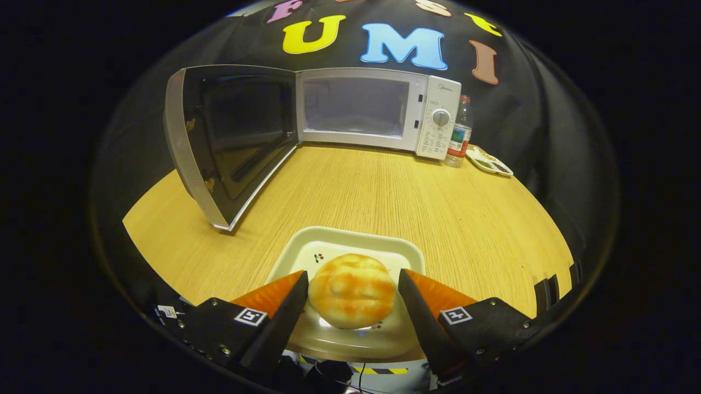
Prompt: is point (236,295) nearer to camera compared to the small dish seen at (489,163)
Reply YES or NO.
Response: YES

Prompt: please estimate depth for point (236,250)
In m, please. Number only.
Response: 0.191

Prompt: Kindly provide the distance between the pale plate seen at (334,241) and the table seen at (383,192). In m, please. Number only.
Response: 0.138

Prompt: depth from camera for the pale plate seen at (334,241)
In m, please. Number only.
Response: 0.204

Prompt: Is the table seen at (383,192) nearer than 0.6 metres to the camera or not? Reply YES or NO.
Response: YES

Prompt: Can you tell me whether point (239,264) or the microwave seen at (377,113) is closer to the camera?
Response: point (239,264)

